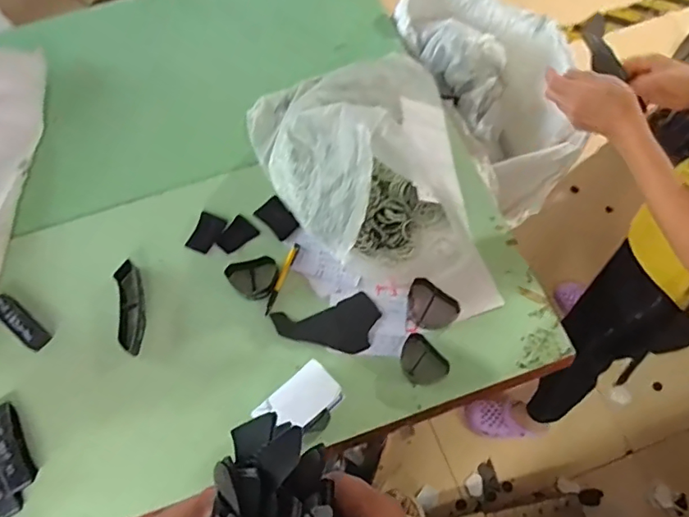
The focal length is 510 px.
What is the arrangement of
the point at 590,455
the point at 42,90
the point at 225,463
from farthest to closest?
the point at 590,455 > the point at 42,90 > the point at 225,463

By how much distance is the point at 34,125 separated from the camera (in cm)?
102.7

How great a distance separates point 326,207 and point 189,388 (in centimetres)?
36.0

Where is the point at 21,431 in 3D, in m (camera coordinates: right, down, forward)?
(-0.486, 0.261, 0.756)

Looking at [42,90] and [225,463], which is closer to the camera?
[225,463]

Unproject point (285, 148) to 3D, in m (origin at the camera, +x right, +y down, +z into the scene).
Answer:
(-0.099, -0.183, 0.869)

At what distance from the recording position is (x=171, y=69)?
42.78 inches

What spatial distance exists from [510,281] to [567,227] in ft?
3.639

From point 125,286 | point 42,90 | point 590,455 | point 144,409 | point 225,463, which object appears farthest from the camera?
point 590,455

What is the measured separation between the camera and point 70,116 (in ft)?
3.428

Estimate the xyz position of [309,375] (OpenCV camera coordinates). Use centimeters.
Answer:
(-5.1, 17.2, 73.5)

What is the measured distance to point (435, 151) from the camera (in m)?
0.914

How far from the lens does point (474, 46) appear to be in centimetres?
100.5

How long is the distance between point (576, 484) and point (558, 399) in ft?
1.169

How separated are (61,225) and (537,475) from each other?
135.0cm

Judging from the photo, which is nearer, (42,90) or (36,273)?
(36,273)

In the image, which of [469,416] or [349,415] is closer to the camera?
[349,415]

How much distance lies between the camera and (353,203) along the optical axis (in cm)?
79.6

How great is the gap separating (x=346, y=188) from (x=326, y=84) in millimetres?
238

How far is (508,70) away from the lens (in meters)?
1.081

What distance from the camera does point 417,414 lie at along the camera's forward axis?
77.2 centimetres

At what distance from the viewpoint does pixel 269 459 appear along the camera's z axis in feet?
1.117

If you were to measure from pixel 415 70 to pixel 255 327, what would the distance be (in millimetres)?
572
